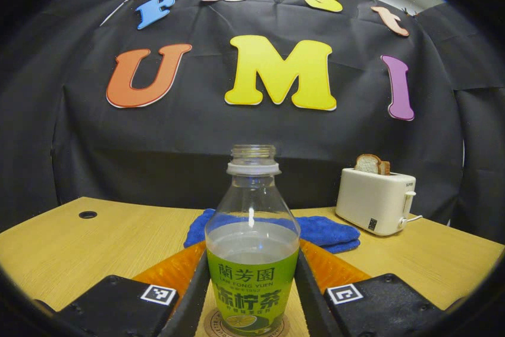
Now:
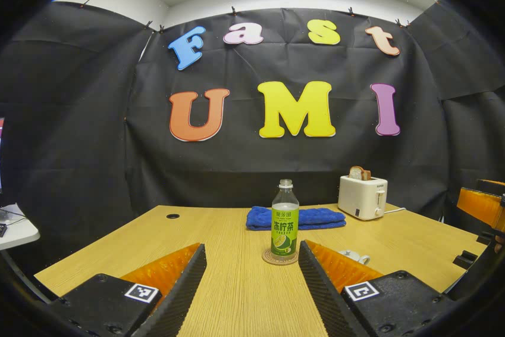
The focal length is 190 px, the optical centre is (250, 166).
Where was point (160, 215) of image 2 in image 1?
[71, 211]
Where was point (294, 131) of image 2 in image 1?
[277, 98]
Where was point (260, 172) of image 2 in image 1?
[221, 155]
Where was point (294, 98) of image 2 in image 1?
[280, 56]
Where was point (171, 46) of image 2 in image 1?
[139, 8]
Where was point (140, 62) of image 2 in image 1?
[100, 27]
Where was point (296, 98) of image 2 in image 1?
[283, 56]
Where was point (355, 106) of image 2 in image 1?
[362, 77]
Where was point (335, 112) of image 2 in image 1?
[336, 80]
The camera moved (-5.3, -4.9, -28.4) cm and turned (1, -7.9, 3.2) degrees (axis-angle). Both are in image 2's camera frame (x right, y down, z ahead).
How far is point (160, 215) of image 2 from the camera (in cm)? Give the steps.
In image 1: (71, 211)
Lens distortion: too large to triangulate
Depth ~ 66.4 cm
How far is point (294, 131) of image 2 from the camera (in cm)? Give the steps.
In image 1: (277, 98)
Lens distortion: too large to triangulate
Depth ~ 77.9 cm
